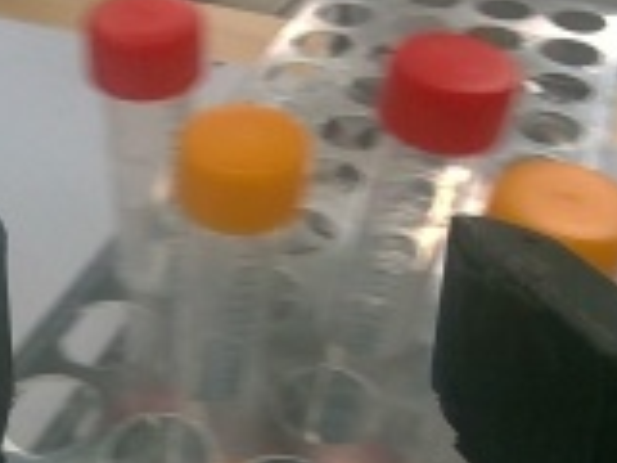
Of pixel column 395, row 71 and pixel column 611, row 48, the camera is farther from pixel column 611, row 48.
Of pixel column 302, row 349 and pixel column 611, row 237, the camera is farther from pixel column 302, row 349.
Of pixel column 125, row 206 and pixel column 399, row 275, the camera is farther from pixel column 399, row 275.
